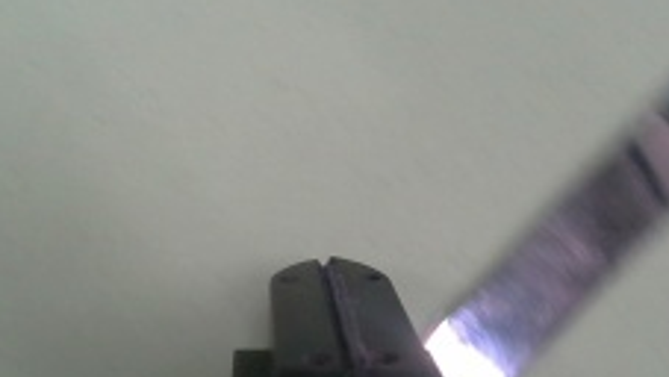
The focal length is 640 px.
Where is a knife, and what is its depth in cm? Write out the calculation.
Location: (496, 328)
Edges: (592, 170), (654, 230)
Span in the image = sqrt((654 - 592)^2 + (230 - 170)^2) = 86 px
Physical span: about 1.5 cm
Depth = focal length * physical span / span in the image = 640 * 1.5 / 86 = 11.2 cm
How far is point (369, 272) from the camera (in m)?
0.11
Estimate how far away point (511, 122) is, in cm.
11.7
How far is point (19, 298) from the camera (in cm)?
11.7
